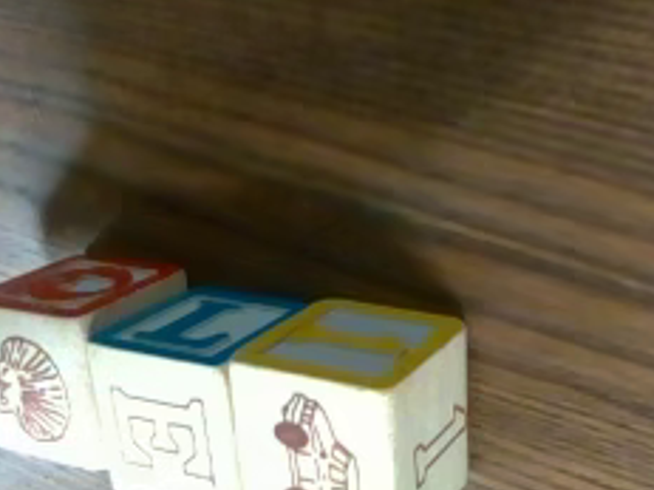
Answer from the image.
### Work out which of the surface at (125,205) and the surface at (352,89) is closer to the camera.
the surface at (352,89)

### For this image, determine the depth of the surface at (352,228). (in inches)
I'd say 6.5 inches.

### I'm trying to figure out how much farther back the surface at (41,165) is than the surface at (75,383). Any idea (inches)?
Roughly 1.3 inches.

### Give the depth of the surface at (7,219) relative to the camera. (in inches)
I'd estimate 8.5 inches.

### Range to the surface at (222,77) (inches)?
Maybe 6.8 inches.

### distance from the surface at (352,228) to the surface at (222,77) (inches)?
About 1.4 inches, straight-line.

